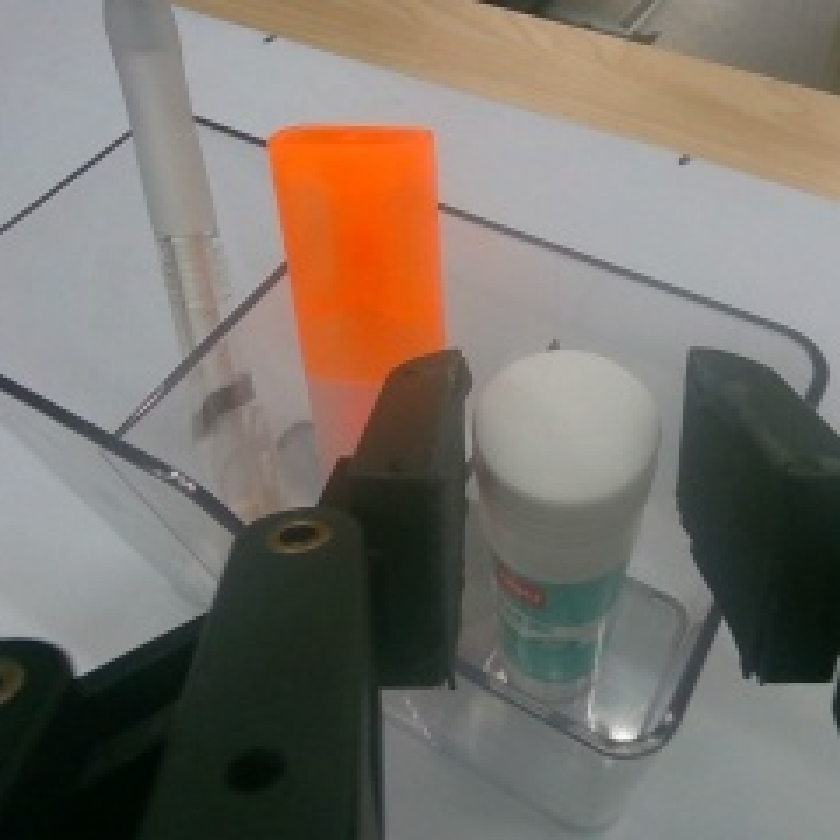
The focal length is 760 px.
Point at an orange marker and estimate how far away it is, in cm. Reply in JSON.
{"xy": [355, 173], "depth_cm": 11.1}
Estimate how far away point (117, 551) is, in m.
0.203
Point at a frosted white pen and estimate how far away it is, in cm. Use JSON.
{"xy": [162, 117], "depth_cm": 13.2}
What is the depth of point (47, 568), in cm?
20.0
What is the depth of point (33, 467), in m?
0.217
